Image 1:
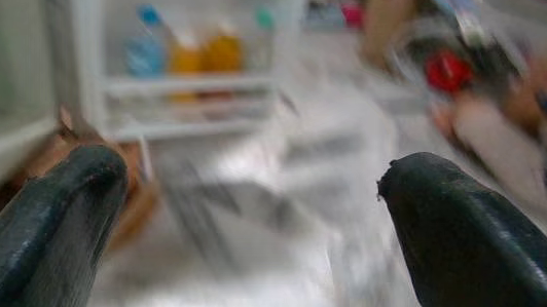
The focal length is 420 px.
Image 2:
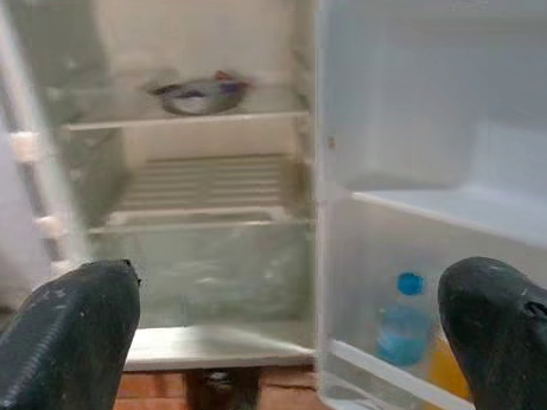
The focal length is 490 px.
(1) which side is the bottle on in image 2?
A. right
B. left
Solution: A. right
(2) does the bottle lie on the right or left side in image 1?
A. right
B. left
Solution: B. left
